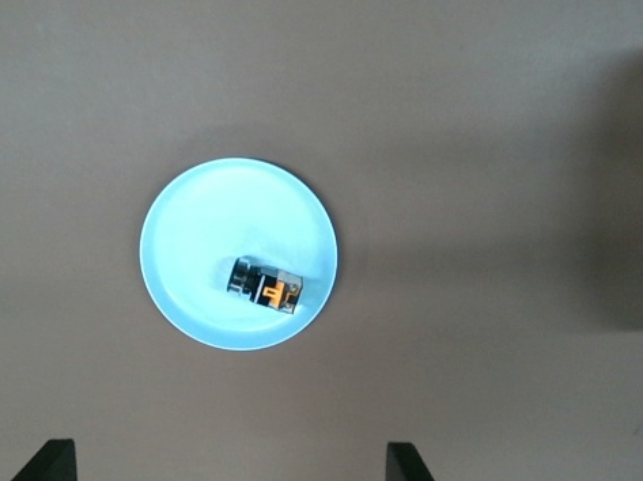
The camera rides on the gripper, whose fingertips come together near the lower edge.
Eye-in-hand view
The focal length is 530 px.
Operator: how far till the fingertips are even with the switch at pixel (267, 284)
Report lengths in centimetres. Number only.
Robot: 31.4
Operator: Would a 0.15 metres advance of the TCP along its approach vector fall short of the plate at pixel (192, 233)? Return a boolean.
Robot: true
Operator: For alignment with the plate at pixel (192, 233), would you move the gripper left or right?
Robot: left
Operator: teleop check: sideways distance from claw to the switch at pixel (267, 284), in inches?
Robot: 0.5 to the right
